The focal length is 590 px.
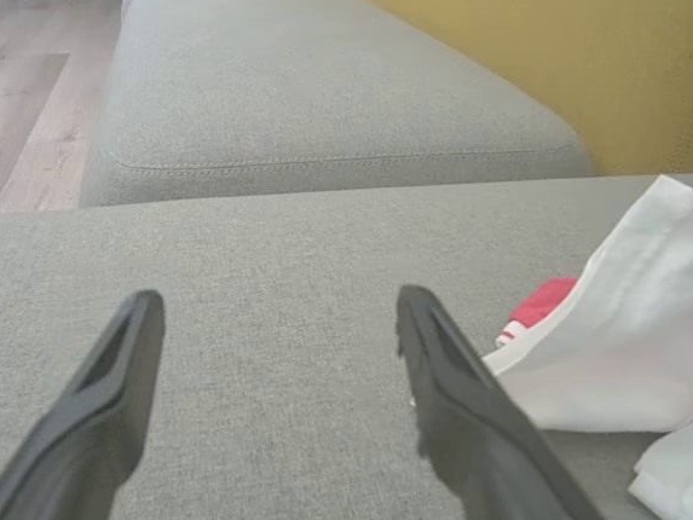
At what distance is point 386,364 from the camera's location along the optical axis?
26.8 centimetres

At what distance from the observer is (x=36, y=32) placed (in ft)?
7.861

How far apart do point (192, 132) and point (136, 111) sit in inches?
3.68

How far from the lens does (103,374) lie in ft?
0.280

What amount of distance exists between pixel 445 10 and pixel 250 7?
353mm

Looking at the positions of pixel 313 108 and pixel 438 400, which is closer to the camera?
pixel 438 400

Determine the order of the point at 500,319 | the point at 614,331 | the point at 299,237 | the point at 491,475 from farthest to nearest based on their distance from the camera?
1. the point at 299,237
2. the point at 500,319
3. the point at 614,331
4. the point at 491,475

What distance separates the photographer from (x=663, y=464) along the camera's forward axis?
9.05 inches

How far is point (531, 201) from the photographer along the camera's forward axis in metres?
0.438

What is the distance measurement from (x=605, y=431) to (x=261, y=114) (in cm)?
47.9

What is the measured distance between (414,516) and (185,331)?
0.436 ft

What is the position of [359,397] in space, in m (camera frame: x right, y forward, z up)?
(0.005, 0.250, -0.058)

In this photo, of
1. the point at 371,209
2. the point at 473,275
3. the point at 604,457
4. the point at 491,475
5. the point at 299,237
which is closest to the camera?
the point at 491,475

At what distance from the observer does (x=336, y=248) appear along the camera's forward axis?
0.354m

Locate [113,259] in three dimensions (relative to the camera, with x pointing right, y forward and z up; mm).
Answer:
(-136, 332, 0)

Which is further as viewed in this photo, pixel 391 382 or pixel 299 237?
pixel 299 237

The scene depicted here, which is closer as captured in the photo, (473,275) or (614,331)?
(614,331)

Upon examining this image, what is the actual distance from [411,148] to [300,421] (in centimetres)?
42.6

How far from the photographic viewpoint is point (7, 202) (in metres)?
1.132

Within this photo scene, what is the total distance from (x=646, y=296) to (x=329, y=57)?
0.641m

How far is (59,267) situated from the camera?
1.057ft

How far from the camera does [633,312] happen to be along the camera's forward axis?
0.215 meters

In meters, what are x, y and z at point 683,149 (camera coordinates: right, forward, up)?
(0.355, 0.660, 0.117)
